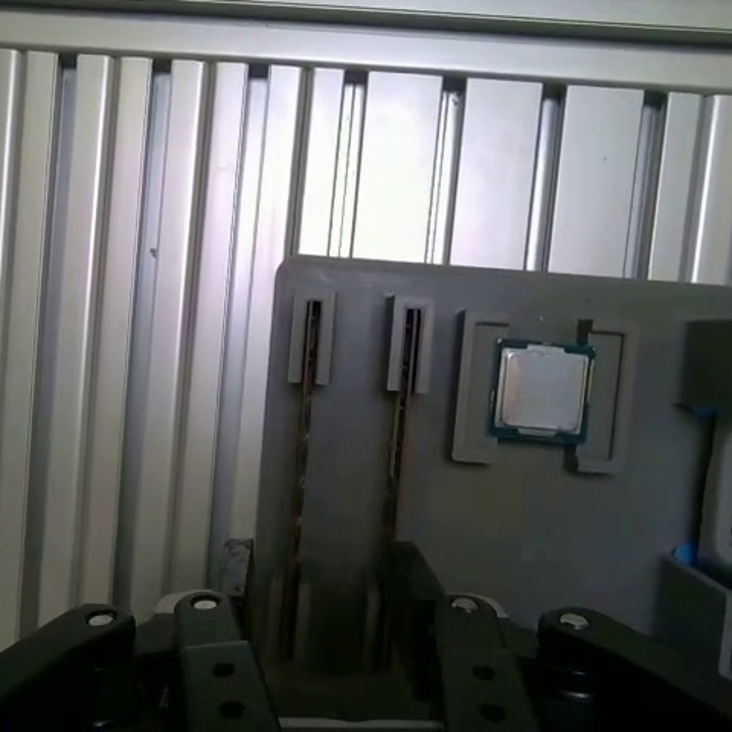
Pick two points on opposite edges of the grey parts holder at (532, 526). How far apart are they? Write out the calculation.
True size ≈ 16.9 cm
Edge pixels: (263, 458), (698, 491)
Apparent size = √((698 - 263)² + (491 - 458)²) = 436 px
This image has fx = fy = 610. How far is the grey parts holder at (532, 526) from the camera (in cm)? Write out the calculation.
Depth = focal length × true size / apparent size = 610 × 16.9 / 436 = 23.6 cm
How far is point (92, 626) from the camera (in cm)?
10.1
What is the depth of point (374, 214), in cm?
24.1
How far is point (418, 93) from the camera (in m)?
0.24
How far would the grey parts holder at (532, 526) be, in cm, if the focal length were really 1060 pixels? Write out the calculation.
Depth = focal length × true size / apparent size = 1060 × 16.9 / 436 = 41.1 cm
